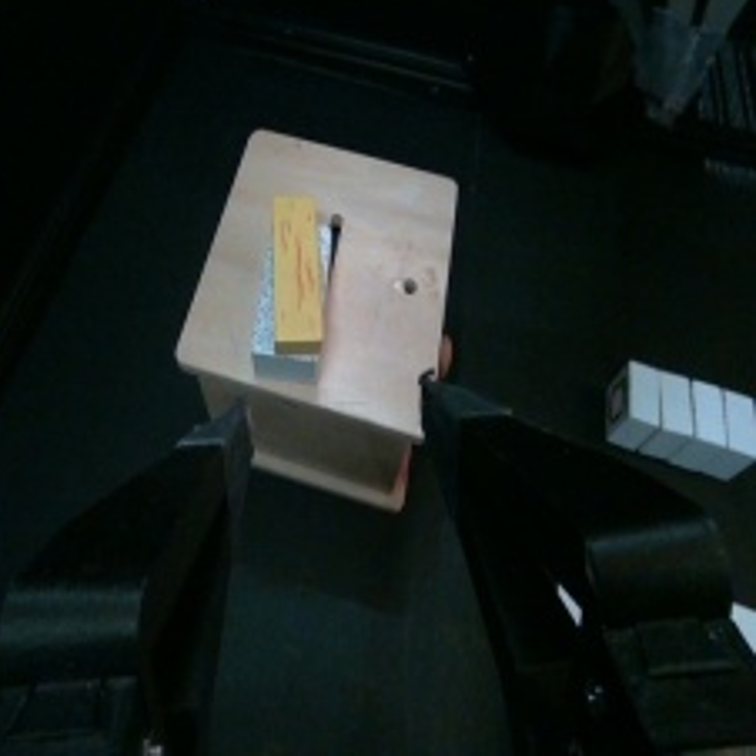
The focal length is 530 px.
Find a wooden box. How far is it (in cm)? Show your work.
Location: (369, 319)
Edges: (199, 285), (435, 348)
Size in the image = sqrt((435 - 199)^2 + (348 - 285)^2) = 244 px
Actual size ≈ 14.6 cm
Distance = focal length * actual size / size in the image = 530 * 14.6 / 244 = 31.7 cm
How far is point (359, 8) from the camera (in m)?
0.614
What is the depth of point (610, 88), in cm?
52.4
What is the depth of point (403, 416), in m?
0.291
